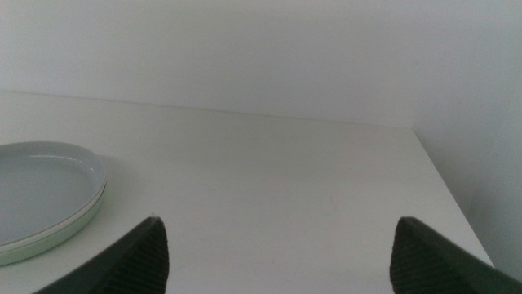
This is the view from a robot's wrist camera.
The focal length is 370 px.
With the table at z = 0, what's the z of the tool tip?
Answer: 6.9in
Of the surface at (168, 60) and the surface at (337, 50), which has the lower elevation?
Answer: the surface at (168, 60)
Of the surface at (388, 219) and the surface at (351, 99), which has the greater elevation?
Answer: the surface at (351, 99)
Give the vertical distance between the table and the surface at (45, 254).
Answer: 0.0in
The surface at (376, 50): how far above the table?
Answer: 4.9in
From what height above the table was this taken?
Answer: 10.2in
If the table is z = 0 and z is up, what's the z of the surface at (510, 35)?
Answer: 6.5in
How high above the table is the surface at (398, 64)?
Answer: 4.2in
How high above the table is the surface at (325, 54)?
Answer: 4.4in
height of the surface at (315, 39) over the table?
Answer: 5.2in
